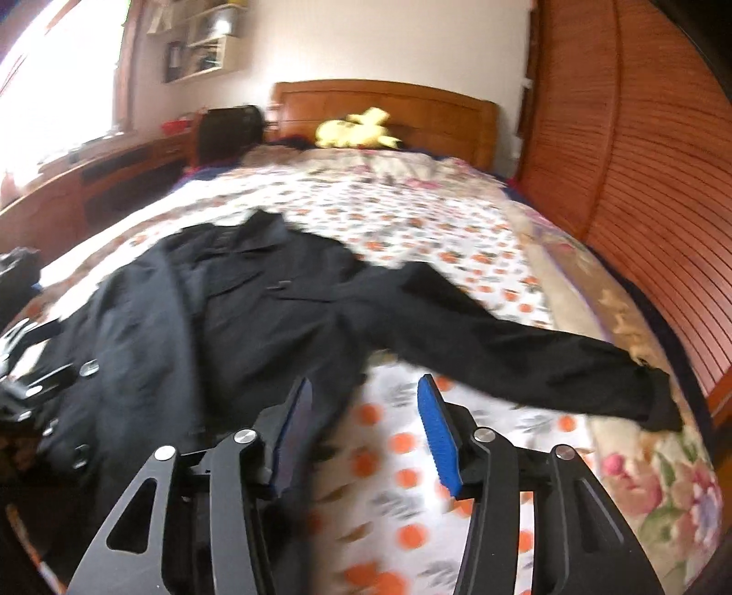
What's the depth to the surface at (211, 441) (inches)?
Approximately 6.7 in
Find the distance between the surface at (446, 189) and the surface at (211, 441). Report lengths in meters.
Approximately 1.092 m
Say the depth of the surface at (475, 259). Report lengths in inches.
Approximately 19.6 in
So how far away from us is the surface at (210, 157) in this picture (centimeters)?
Approximately 111.3 cm
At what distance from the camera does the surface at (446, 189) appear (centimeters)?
Approximately 99.5 cm
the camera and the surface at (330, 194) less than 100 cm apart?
Yes
